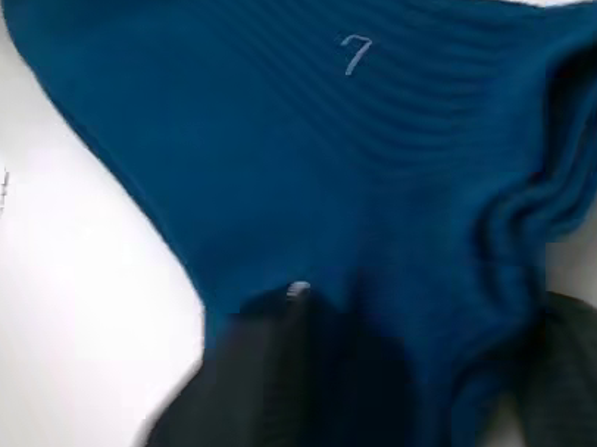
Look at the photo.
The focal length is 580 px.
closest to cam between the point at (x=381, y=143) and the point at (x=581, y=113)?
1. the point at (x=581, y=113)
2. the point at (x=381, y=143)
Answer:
1. the point at (x=581, y=113)
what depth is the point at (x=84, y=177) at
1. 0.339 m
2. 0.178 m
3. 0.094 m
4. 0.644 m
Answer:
2. 0.178 m
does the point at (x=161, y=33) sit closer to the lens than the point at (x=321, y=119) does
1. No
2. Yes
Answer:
1. No
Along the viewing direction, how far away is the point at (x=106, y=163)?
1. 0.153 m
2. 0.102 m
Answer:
1. 0.153 m
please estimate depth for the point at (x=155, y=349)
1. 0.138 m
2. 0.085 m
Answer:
1. 0.138 m
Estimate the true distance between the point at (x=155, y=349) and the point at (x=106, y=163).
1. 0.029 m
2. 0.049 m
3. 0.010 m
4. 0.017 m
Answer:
2. 0.049 m
